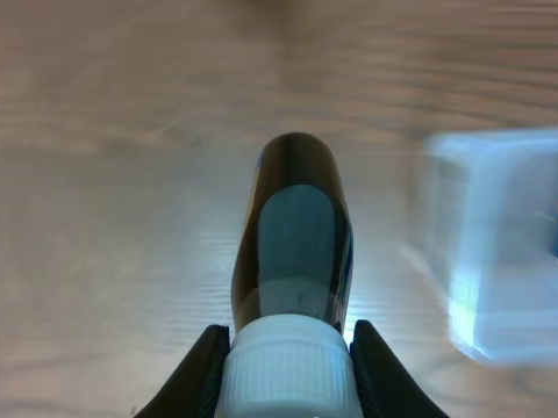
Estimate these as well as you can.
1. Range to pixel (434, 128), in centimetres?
Around 28.3 cm.
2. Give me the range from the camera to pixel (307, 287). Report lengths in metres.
Around 0.094 m.
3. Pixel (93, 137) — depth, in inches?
Around 11.0 in.
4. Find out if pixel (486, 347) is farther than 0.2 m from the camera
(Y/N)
Y.
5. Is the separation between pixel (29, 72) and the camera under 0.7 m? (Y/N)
Y.
